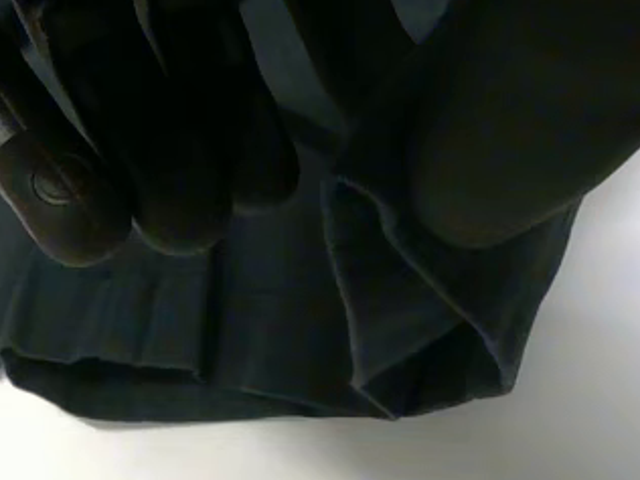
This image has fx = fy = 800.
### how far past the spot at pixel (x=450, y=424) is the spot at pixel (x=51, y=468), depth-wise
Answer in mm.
Depth difference is 69 millimetres.

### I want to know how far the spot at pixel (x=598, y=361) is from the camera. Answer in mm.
Maybe 204 millimetres.

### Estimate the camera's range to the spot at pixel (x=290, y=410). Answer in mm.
I'd say 241 millimetres.

